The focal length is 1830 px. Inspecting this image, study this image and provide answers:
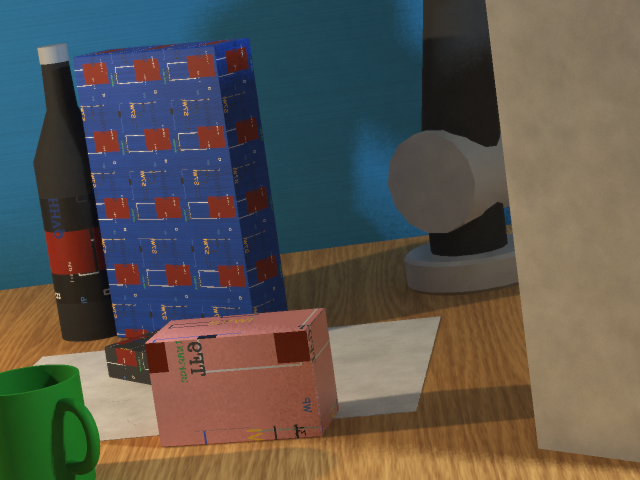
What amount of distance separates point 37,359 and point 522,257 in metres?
0.68

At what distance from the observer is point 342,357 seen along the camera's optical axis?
65.43 inches

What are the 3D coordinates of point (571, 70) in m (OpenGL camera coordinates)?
(0.169, 0.114, -1.231)

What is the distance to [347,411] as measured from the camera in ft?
4.88

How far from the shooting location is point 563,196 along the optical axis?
125.9cm

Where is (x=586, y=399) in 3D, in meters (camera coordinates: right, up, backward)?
(0.188, -0.112, -1.286)

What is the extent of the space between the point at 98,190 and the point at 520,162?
66.3 centimetres

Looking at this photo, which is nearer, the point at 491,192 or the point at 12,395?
the point at 12,395

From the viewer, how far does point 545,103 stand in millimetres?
1252

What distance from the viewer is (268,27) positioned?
215.5 centimetres

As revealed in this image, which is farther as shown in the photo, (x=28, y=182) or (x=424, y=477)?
(x=28, y=182)

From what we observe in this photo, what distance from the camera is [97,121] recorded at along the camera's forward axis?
5.947 feet

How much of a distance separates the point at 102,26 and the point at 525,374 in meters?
0.85

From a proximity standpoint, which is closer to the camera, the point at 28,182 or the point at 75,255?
the point at 75,255

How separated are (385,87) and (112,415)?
0.73 m

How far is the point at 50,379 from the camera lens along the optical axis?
56.14 inches

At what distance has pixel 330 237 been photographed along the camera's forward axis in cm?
220.1
